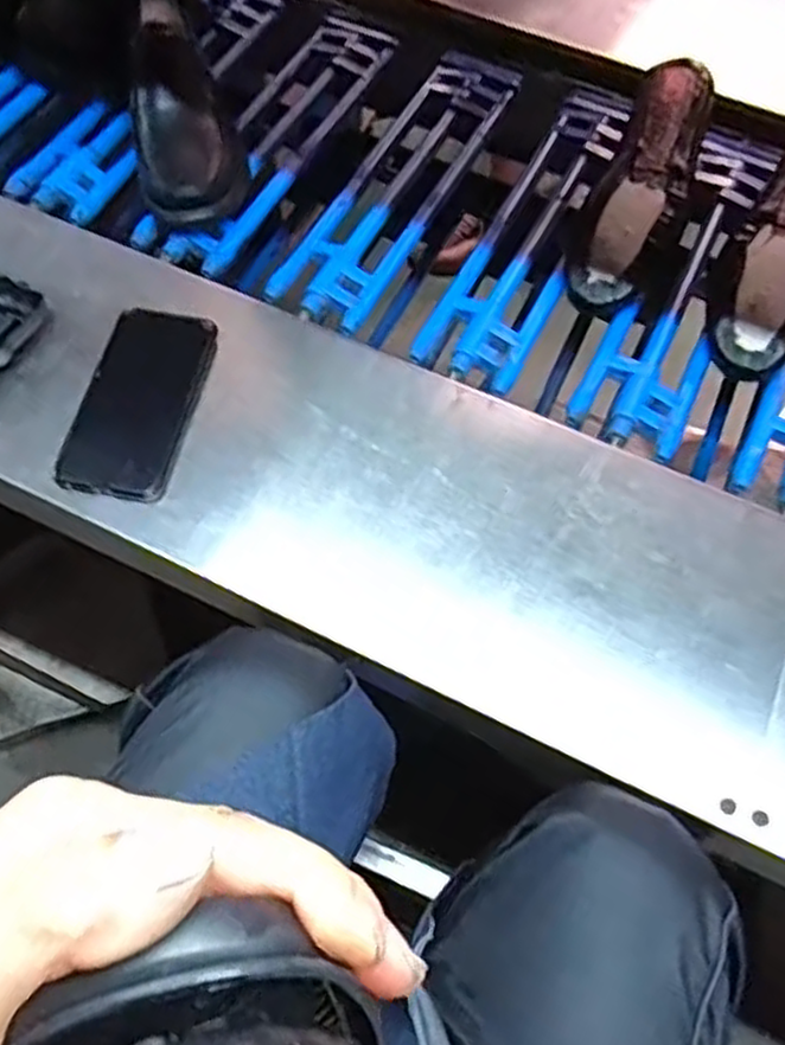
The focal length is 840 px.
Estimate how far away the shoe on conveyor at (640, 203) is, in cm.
77.1
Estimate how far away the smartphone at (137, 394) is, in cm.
62.2
